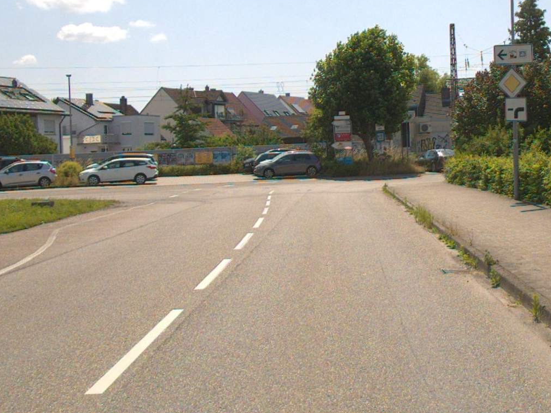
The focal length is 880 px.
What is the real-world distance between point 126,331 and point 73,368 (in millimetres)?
1417

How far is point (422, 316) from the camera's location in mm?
8441

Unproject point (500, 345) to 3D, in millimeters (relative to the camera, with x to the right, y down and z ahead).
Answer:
(1809, 1073, 7049)

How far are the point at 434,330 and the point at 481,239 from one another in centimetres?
624

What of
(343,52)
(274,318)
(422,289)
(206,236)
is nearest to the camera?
(274,318)

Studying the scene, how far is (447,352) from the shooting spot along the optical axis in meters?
6.96

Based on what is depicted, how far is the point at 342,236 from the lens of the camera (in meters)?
16.7

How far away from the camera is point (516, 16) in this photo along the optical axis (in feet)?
135

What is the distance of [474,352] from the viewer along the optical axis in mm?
6962

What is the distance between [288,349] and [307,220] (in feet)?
44.3

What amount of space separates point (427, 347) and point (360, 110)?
49.3 metres

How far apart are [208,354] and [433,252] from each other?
7128 millimetres

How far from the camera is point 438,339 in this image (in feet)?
24.2

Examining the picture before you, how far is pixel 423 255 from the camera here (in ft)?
43.9

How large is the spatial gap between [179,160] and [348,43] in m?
15.3

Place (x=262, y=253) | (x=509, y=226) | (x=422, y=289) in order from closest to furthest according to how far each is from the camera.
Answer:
(x=422, y=289)
(x=262, y=253)
(x=509, y=226)

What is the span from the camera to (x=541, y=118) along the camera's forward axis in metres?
35.4

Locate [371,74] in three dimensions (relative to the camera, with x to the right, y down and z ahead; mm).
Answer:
(5909, -7765, 54045)

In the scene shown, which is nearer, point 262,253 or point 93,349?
point 93,349

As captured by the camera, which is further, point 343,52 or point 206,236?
point 343,52

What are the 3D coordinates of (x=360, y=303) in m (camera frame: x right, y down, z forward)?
(0.88, 0.96, 9.22)

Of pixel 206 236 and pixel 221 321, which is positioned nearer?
pixel 221 321

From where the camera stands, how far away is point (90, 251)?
16795 mm
